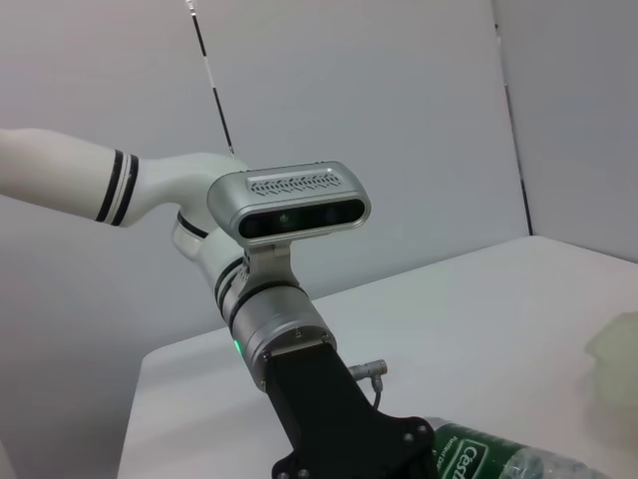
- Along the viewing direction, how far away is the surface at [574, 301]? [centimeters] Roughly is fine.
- Close to 67cm.
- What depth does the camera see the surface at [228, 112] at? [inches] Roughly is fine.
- About 33in from the camera.
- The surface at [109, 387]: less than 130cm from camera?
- Yes
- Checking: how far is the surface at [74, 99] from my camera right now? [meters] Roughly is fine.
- 0.78m from the camera.
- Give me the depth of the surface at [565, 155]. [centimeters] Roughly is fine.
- 81cm.
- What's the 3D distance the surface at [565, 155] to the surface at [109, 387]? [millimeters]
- ~710mm
